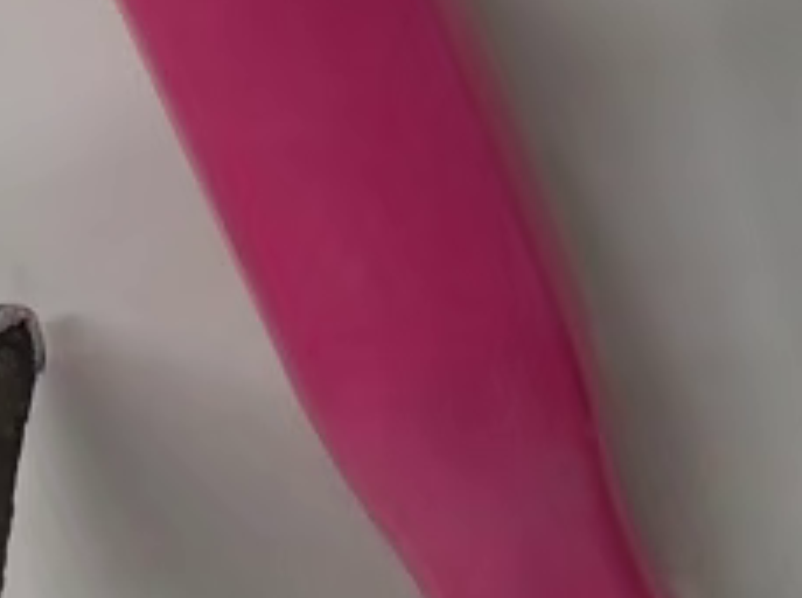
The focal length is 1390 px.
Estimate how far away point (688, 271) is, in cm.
10.2
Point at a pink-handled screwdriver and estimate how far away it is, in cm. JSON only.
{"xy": [344, 162], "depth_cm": 8.4}
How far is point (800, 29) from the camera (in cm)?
9.7
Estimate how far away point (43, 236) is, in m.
0.10
